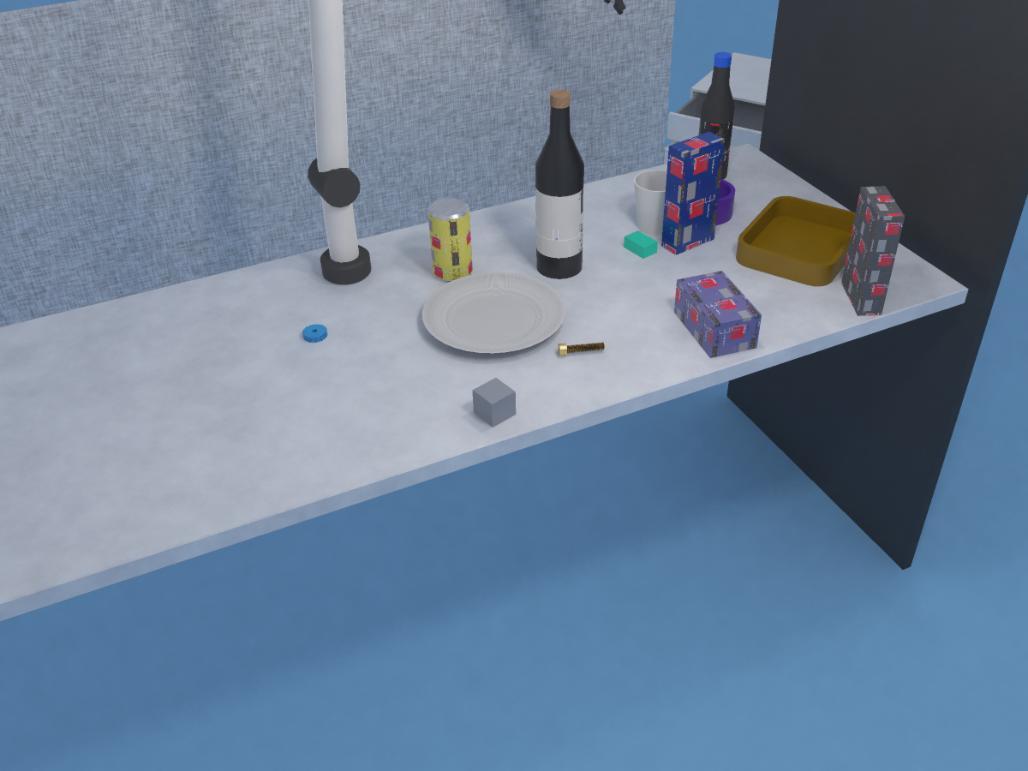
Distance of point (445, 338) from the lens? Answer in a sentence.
Point (445, 338) sits 1.55 m from the camera.

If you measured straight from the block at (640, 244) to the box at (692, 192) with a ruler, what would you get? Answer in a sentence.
The vector from the block at (640, 244) to the box at (692, 192) has a length of 0.12 m.

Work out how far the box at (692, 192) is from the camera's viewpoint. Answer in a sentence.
From the lens, the box at (692, 192) is about 1.69 m away.

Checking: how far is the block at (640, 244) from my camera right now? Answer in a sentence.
Measured from the camera, the block at (640, 244) is 1.74 m away.

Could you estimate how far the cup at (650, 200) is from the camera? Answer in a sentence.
The scene depth at the cup at (650, 200) is 1.76 m.

